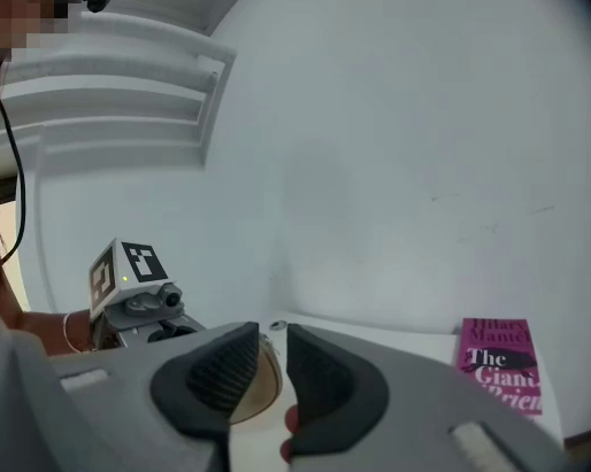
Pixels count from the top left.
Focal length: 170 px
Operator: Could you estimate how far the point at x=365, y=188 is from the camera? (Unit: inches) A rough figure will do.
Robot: Measured from the camera, the point at x=365, y=188 is 18 inches away.
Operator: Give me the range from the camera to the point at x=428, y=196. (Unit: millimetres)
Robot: The point at x=428, y=196 sits 358 millimetres from the camera.
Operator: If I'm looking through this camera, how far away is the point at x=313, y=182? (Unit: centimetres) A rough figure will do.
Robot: Along the camera's viewing axis, the point at x=313, y=182 is 54 centimetres out.
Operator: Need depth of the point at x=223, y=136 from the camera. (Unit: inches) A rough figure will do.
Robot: The point at x=223, y=136 is at a depth of 31 inches.
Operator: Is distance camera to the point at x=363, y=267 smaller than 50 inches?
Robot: Yes
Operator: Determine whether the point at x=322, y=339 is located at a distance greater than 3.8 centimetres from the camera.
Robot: Yes
